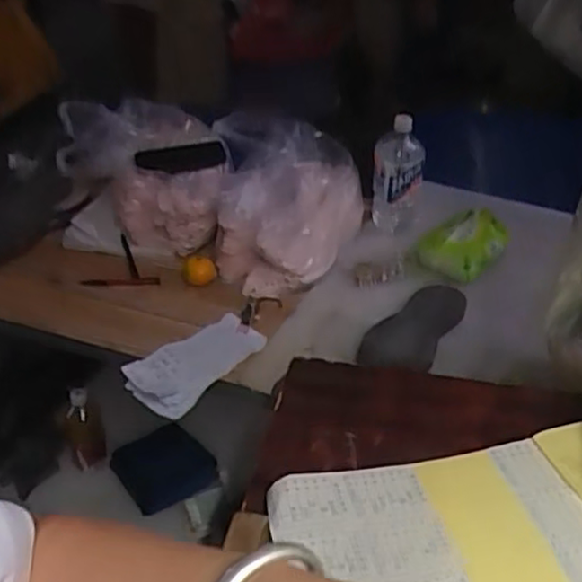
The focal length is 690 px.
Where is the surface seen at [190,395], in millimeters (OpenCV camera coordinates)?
(-137, 143, 941)

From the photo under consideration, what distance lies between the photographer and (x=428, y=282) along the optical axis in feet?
3.674

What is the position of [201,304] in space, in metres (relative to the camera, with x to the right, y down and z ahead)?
(-0.143, 0.021, 1.103)

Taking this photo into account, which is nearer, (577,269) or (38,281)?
(577,269)

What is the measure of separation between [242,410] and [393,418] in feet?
2.325

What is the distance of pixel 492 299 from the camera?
1076 millimetres

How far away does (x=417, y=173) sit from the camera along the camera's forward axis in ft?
3.933

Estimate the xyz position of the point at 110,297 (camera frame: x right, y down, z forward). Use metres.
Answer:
(-0.289, 0.011, 1.100)

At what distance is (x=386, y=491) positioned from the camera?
0.568m

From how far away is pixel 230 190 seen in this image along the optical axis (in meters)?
1.084

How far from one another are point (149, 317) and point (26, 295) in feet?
0.676

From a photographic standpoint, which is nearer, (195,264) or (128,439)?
(195,264)

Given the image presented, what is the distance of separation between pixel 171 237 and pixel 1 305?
0.290m

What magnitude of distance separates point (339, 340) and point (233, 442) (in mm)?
426

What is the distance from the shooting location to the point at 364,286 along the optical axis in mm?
1126

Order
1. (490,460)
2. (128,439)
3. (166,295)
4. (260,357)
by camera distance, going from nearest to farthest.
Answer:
(490,460)
(260,357)
(166,295)
(128,439)

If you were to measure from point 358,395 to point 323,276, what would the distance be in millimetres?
465

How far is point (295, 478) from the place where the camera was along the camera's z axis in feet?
1.851

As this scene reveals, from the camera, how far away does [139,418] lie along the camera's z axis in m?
1.375

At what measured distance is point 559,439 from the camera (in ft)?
1.998

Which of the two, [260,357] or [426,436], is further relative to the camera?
[260,357]

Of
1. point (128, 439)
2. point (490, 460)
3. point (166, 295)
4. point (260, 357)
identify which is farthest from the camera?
point (128, 439)

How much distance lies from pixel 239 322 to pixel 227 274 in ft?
0.447
